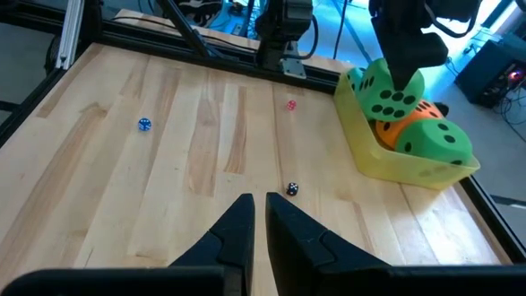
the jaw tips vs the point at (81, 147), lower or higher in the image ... Lower.
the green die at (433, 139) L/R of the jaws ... Right.
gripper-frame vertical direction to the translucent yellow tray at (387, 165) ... Down.
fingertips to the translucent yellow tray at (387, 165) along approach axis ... 33.0 cm.
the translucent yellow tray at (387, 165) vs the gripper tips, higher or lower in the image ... Higher.
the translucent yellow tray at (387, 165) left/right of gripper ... Right.
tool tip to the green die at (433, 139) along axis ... 32.7 cm.
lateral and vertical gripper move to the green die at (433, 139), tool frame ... Right by 28.5 cm; down by 7.0 cm.
